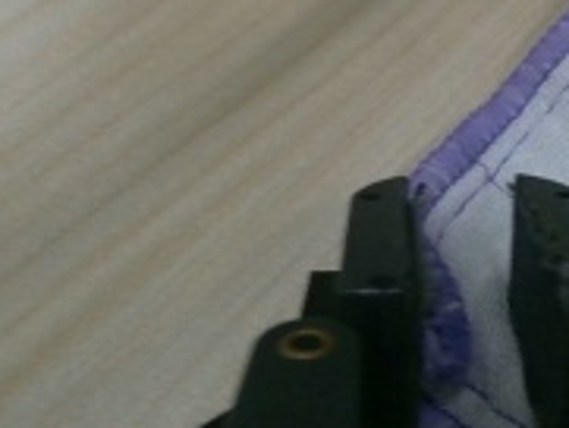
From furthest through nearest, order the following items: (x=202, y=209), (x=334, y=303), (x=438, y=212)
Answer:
(x=202, y=209) > (x=438, y=212) > (x=334, y=303)

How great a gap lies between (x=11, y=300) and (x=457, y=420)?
77mm

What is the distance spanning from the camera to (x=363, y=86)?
13.0cm

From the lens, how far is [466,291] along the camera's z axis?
94mm

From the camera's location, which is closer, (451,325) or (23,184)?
(451,325)

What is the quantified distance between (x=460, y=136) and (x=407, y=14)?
0.100ft

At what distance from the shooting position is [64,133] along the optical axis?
5.38 inches

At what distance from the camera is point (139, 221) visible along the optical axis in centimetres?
12.7

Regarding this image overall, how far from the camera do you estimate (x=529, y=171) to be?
0.118 m

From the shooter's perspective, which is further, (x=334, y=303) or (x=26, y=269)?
(x=26, y=269)

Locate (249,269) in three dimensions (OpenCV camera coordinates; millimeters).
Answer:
(-5, 9, 120)

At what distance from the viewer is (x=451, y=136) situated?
0.122m

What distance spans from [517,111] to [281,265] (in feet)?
0.170

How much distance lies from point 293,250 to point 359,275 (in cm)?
4.4

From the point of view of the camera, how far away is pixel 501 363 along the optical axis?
0.089m

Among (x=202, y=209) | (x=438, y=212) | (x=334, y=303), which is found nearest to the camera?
(x=334, y=303)

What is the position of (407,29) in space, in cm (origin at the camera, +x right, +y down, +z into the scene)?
(2.5, -3.7, 13.4)

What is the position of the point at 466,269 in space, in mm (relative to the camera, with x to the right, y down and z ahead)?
(26, 8, 95)

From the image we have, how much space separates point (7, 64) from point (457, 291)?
4.01 inches

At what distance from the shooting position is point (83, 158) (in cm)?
13.4

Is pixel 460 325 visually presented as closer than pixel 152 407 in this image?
Yes

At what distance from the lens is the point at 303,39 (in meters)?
0.137

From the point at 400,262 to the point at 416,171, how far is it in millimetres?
47
